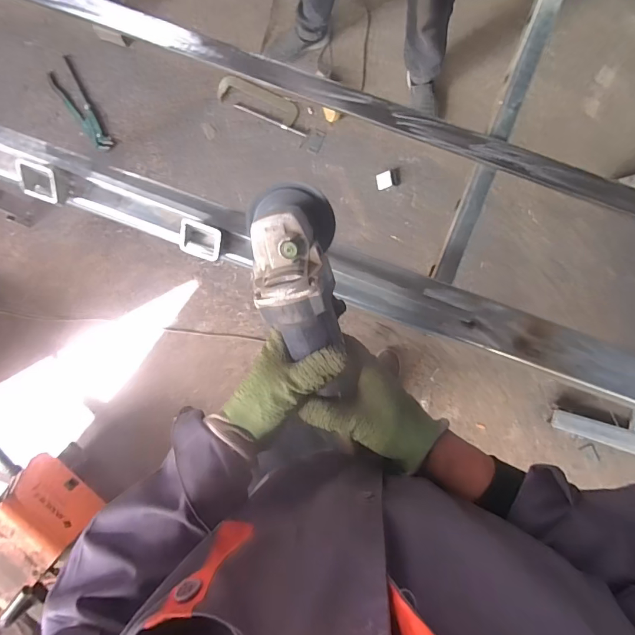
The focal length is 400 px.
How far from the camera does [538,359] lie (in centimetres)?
64.7

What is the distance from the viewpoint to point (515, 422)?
1.56 metres

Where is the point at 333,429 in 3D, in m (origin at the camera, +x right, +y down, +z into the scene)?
(0.015, 0.106, 0.393)

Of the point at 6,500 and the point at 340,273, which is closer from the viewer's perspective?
the point at 340,273

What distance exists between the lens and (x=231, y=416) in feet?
1.27

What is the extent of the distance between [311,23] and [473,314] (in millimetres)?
1340

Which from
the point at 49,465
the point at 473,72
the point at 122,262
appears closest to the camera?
the point at 49,465

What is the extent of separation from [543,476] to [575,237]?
1468 millimetres

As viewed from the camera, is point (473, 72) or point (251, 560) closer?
point (251, 560)

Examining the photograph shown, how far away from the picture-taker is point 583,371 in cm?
66.7

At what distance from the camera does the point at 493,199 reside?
5.157 feet

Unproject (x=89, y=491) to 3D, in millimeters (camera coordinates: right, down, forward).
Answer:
(-759, 574, 1336)

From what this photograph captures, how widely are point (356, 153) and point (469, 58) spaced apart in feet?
2.94

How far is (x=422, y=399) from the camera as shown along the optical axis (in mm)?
1523

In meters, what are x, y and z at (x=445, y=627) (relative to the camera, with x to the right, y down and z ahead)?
(0.072, 0.176, 0.243)

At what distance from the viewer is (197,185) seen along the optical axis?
1526mm

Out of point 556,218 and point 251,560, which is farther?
point 556,218

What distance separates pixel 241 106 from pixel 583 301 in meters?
1.53

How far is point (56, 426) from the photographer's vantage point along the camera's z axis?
142.0cm

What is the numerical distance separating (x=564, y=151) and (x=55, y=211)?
211.5 cm

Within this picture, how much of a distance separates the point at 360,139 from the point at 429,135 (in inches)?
35.36

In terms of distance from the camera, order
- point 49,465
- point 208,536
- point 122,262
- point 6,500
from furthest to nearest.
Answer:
1. point 122,262
2. point 49,465
3. point 6,500
4. point 208,536

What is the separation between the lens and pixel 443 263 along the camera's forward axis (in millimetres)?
745
